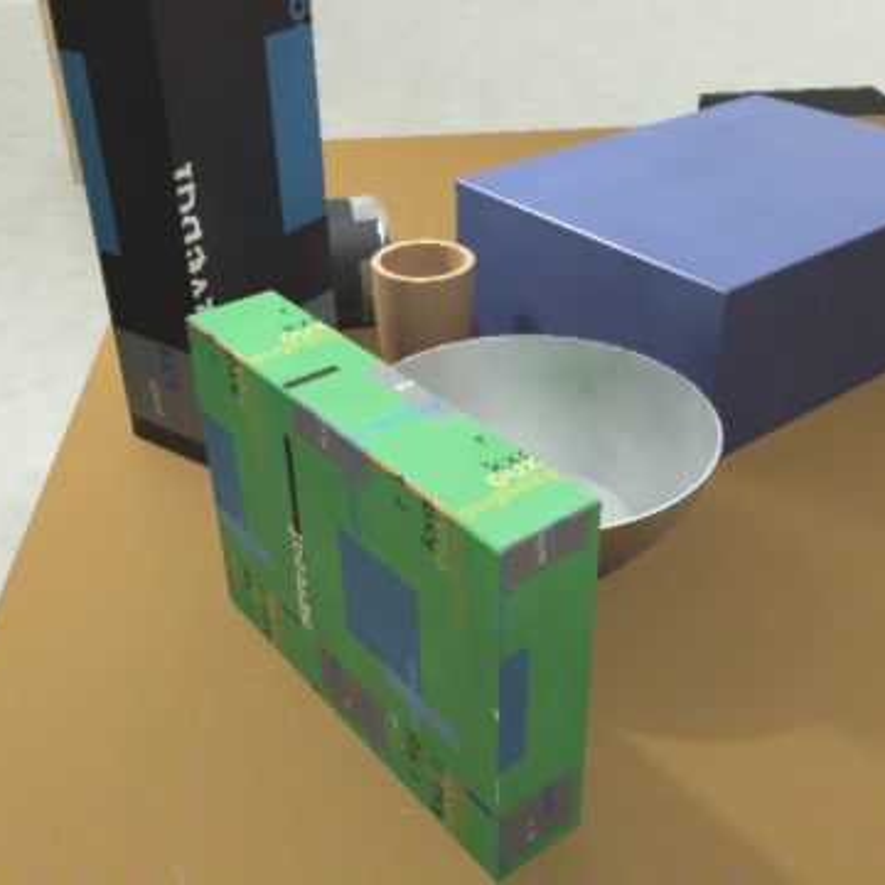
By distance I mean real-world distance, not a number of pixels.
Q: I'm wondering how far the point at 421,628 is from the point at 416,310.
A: 0.239 meters
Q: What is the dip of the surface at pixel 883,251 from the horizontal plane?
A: 90°
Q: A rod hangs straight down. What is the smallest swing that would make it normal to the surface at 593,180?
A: 0°
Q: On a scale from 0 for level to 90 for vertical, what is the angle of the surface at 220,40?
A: 90°
